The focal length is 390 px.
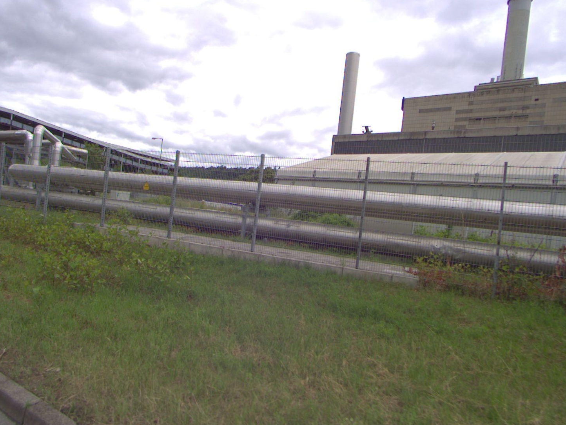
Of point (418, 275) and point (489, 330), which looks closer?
point (489, 330)

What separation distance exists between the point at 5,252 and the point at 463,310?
810 cm

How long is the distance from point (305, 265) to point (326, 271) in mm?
532

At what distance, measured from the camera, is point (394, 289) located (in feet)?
24.7

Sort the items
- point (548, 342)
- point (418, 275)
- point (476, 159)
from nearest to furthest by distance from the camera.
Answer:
point (548, 342), point (418, 275), point (476, 159)

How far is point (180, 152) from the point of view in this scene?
10.3m

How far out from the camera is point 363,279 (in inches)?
317

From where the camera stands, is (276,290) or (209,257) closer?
(276,290)

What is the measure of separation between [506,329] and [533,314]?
0.85 meters

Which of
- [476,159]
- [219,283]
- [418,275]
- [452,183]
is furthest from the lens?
[476,159]

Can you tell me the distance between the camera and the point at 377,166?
3230cm

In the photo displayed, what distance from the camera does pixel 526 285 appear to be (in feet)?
23.0

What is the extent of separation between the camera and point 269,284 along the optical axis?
7.16 meters

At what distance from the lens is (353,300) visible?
6.08 meters

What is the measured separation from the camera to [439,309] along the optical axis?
6.10 meters

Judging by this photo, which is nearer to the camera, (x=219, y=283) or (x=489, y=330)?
(x=489, y=330)

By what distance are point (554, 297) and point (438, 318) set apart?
305 centimetres

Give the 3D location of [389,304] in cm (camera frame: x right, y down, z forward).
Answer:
(173, 144, 638)

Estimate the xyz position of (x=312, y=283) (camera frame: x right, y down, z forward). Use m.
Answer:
(0.57, 1.31, 7.44)

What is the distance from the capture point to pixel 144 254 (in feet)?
25.4

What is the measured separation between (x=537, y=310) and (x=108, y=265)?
295 inches

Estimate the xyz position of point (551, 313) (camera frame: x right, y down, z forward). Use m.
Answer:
(4.43, 1.61, 6.62)

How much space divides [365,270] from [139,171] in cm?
668
